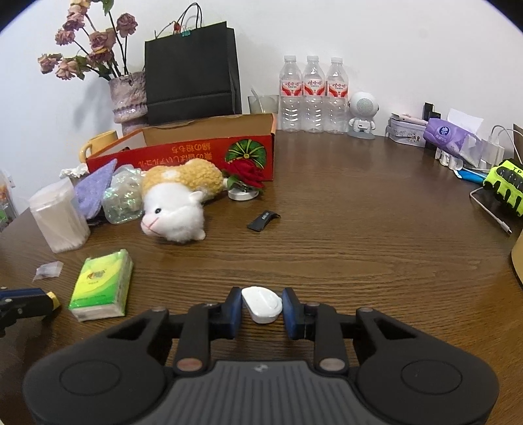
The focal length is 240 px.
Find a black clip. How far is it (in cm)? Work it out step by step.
Position in the image: (263, 219)
Edges: (251, 230), (274, 212)
Apparent size = √((274 − 251)² + (230 − 212)²) = 29 px
Actual size ≈ 3.2 cm
Distance from the camera = focal length × actual size / apparent size = 240 × 3.2 / 29 = 26.5 cm
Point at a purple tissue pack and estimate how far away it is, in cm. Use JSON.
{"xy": [449, 137], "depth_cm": 39.2}
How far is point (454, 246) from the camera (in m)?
0.210
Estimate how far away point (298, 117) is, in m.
0.613
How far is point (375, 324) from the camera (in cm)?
7.6
